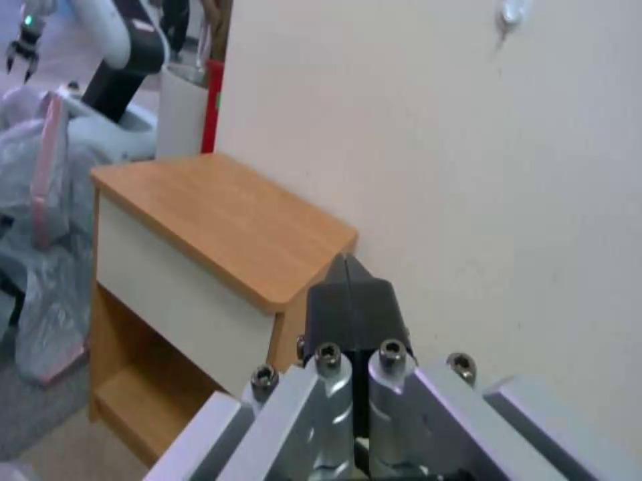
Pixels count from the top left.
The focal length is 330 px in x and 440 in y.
> Along the viewing direction, how far away is the spot at pixel (453,33)?
A) 31 centimeters B) 61 centimeters C) 118 centimeters
B
> From the camera, how far is the spot at pixel (62,360)?
A) 254 centimeters B) 43 centimeters C) 78 centimeters D) 140 centimeters
C
> Report the depth value at the spot at pixel (371,181).
A) 46 centimeters B) 74 centimeters
B
> Quick one: the spot at pixel (343,370) or the spot at pixel (33,318), which is farther out from the camera?
A) the spot at pixel (33,318) B) the spot at pixel (343,370)
A
> Depth of the spot at pixel (536,110) from the viewer?
A) 58 centimeters B) 128 centimeters
A
> How far from the spot at pixel (343,370) is the spot at pixel (62,360)?
A) 95 centimeters B) 66 centimeters
A
> Could you work out the distance between the spot at pixel (498,343) and the spot at pixel (453,33)?
A) 30 centimeters B) 49 centimeters
B
> Checking: how far is the spot at pixel (498,343) from my camera right now?
A) 127 centimeters B) 230 centimeters C) 415 centimeters D) 70 centimeters
D
